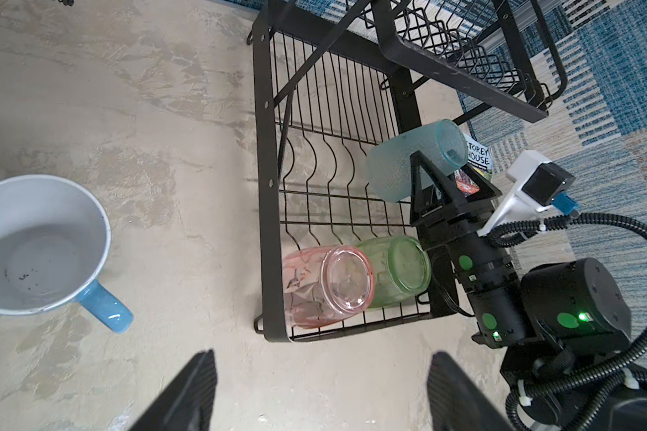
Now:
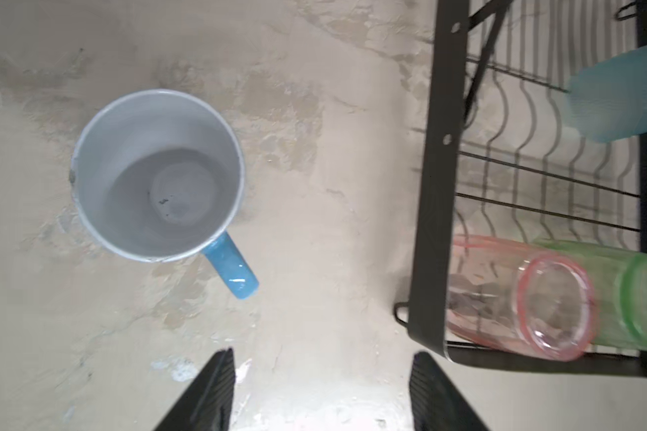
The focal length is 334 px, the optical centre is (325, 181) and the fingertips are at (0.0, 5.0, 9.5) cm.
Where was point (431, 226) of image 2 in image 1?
[269, 252]
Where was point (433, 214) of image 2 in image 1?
[269, 242]
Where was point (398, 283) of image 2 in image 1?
[255, 302]
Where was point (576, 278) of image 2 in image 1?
[358, 258]
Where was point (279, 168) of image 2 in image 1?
[141, 226]
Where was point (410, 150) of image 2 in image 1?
[249, 195]
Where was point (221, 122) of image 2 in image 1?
[84, 193]
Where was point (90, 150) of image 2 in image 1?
out of view
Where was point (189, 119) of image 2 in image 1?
[50, 196]
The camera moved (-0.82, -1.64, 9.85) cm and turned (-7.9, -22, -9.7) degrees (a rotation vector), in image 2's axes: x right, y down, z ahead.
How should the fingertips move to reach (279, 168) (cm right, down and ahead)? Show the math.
Same point in image 1: (141, 226)
Lens distortion: small
Corrected for the turn = (141, 226) rotated by (7.9, 22, 9.7) degrees = (284, 159)
Parallax in y = 159 − 168 = -9 px, too small to triangulate
Estimated depth ≈ 29.2 cm
Right of the camera = (x − centre x) × depth ÷ focal length = (279 − 325) × 29.2 ÷ 334 = -4.0 cm
Down from the camera = (y − centre y) × depth ÷ focal length = (168 − 181) × 29.2 ÷ 334 = -1.1 cm
Offset = (right, down, depth) − fingertips = (-4.0, -1.1, 29.2) − (0.0, 5.0, 9.5) = (-4.0, -6.1, 19.7) cm
Between the fingers? no
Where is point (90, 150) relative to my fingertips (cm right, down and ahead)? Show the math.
Same point in image 1: out of view, so can't triangulate
Estimated depth ≈ 17.2 cm
Right of the camera = (x − centre x) × depth ÷ focal length = (90 − 325) × 17.2 ÷ 334 = -12.1 cm
Down from the camera = (y − centre y) × depth ÷ focal length = (150 − 181) × 17.2 ÷ 334 = -1.6 cm
Offset = (right, down, depth) − fingertips = (-12.1, -1.6, 17.2) − (0.0, 5.0, 9.5) = (-12.1, -6.6, 7.7) cm
Between the fingers? no
